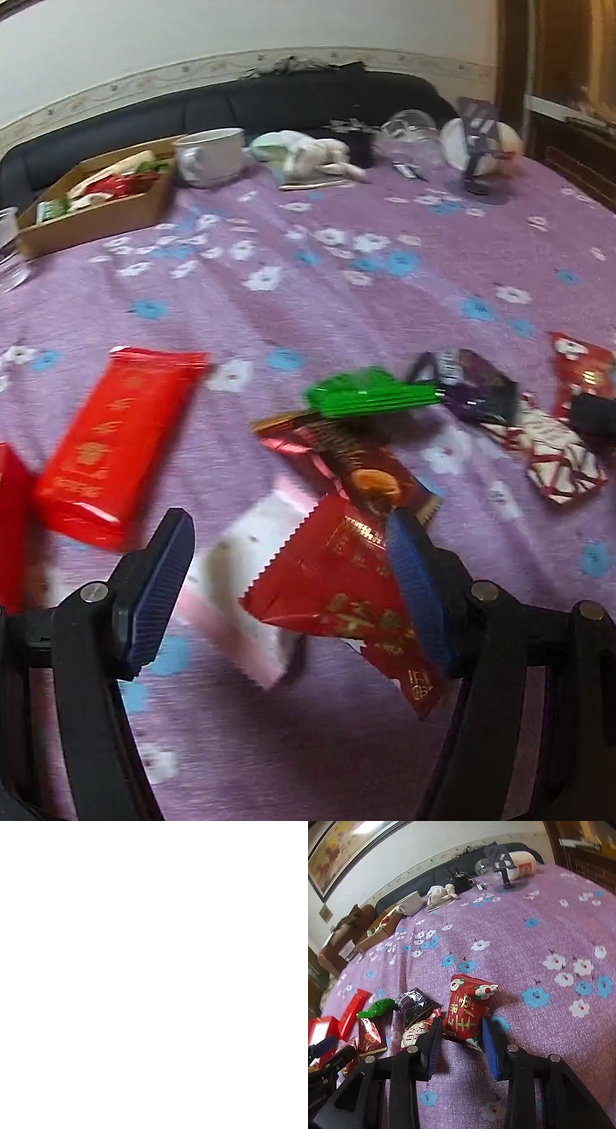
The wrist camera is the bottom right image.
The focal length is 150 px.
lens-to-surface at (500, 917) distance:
23.1 centimetres
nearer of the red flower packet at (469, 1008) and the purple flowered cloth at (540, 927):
the red flower packet
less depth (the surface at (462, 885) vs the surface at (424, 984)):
the surface at (424, 984)
